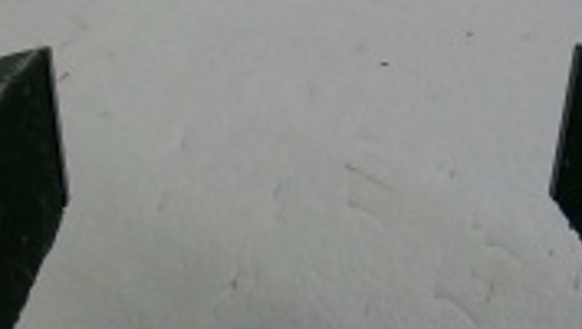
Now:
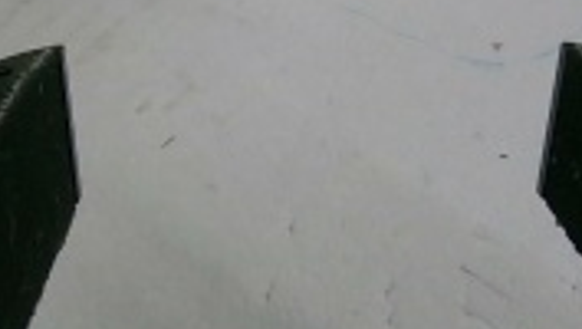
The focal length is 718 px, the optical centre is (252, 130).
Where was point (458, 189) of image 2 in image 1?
[342, 97]
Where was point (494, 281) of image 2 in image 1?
[377, 175]
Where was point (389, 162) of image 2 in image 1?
[277, 79]
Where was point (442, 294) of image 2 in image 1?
[327, 191]
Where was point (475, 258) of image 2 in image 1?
[358, 156]
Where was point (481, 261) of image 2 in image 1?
[364, 159]
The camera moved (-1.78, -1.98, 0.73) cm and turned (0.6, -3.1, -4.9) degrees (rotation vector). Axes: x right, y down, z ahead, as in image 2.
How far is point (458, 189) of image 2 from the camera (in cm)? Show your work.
Match in image 1: (342, 97)
Lens distortion: small
With the camera's turn undone = (342, 97) rotated by (-0.6, 3.1, 4.9) degrees = (384, 114)
Parallax in y = 114 − 189 = -75 px
Pixels from centre = 114 − 130 = -16 px
Depth = (focal length × move down − pixels from centre × move ahead) ÷ parallax = (718 × (-1.98) − (-16) × 0.73) ÷ (-75) = (-1421.64 − (-11.68)) ÷ (-75) = -1409.96 ÷ (-75) = 18.8 cm
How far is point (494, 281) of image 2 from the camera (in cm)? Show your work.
Match in image 1: (377, 175)
Lens distortion: small
With the camera's turn undone = (377, 175) rotated by (-0.6, 3.1, 4.9) degrees = (413, 195)
Parallax in y = 195 − 281 = -86 px
Pixels from centre = 195 − 130 = 65 px
Depth = (focal length × move down − pixels from centre × move ahead) ÷ parallax = (718 × (-1.98) − 65 × 0.73) ÷ (-86) = (-1421.64 − 47.45) ÷ (-86) = -1469.09 ÷ (-86) = 17.1 cm
